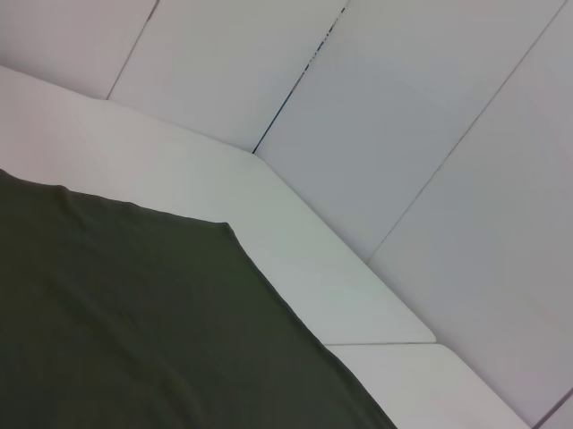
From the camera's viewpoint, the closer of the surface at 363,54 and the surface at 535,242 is the surface at 535,242.
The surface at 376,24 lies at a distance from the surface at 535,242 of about 20.9 inches.
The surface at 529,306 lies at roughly 33.3 inches from the camera.
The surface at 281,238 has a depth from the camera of 35.0 inches.
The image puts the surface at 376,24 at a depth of 43.3 inches.
